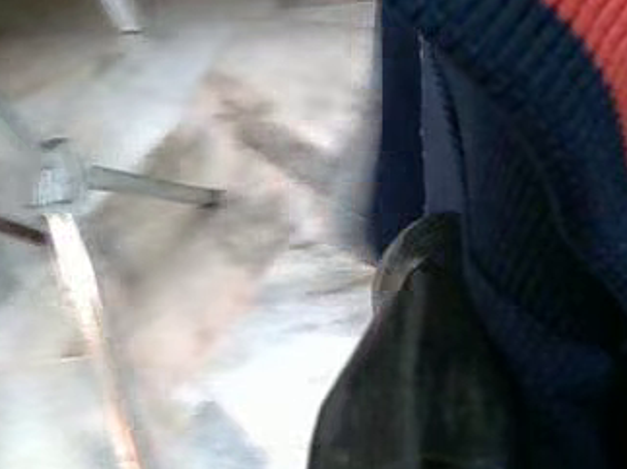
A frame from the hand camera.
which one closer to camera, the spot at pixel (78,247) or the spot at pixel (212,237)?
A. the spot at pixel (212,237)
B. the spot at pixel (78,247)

B

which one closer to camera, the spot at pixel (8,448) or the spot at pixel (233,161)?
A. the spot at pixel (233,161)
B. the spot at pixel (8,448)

B

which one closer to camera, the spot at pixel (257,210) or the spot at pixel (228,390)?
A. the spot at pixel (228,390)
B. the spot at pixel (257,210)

A

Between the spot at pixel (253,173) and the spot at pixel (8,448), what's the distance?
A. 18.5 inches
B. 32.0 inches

A

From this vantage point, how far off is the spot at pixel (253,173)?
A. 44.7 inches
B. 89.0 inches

A

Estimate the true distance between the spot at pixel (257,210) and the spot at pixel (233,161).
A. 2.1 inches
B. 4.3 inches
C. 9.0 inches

B

